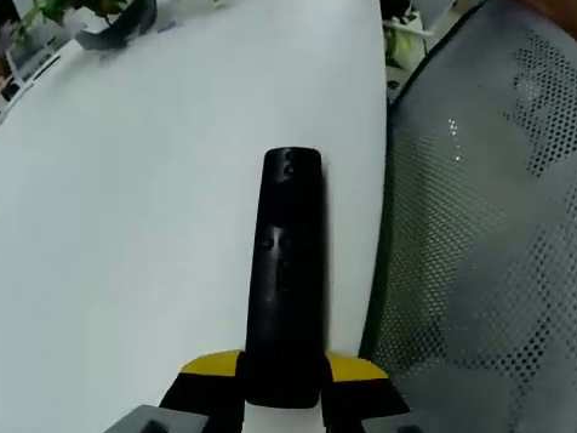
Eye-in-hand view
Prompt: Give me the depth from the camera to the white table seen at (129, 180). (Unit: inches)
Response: It's about 7.2 in away.

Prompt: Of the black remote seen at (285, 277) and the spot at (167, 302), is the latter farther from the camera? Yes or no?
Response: Yes

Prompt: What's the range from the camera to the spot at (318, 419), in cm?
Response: About 10.7 cm from the camera.

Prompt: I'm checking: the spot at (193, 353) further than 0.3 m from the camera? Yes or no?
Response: No

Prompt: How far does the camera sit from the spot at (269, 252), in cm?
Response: About 11.9 cm from the camera.

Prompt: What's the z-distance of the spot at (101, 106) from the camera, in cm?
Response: Approximately 24.2 cm.

